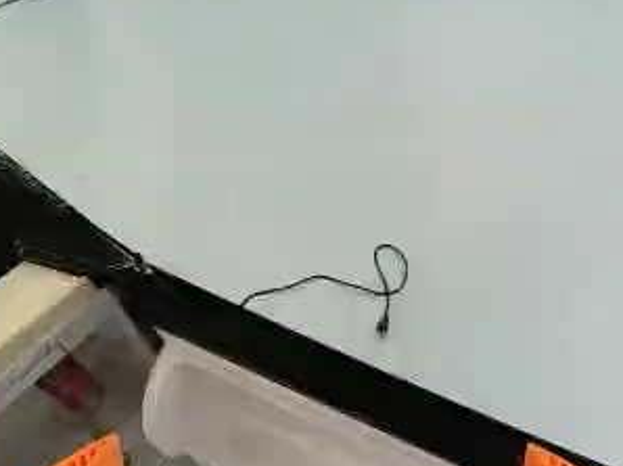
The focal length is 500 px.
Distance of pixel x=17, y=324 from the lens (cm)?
Maybe 35 cm.

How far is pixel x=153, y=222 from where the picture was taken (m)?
About 1.51 m from the camera.

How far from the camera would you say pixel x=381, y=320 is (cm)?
126 cm.

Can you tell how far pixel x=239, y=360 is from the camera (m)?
It's roughly 0.34 m from the lens.

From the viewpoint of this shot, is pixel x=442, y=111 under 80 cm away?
No

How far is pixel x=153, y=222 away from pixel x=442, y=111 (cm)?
roughly 99 cm

